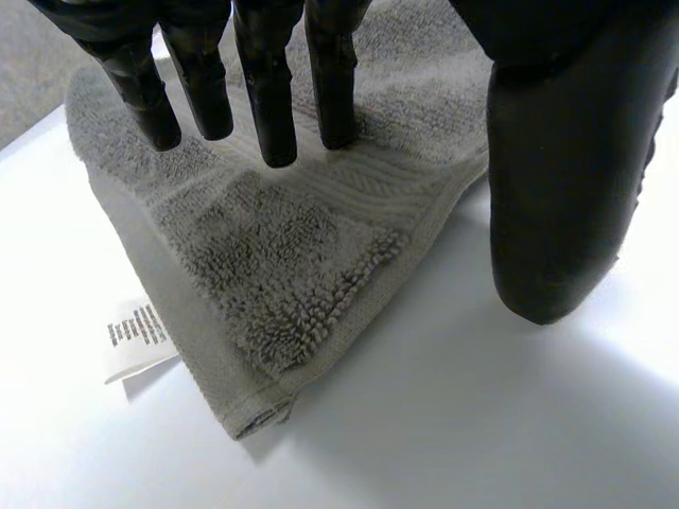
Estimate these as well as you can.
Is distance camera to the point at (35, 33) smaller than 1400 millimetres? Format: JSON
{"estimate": true}
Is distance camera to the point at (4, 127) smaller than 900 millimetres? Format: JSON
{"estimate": true}
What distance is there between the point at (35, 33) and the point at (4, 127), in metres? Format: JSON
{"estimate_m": 0.137}
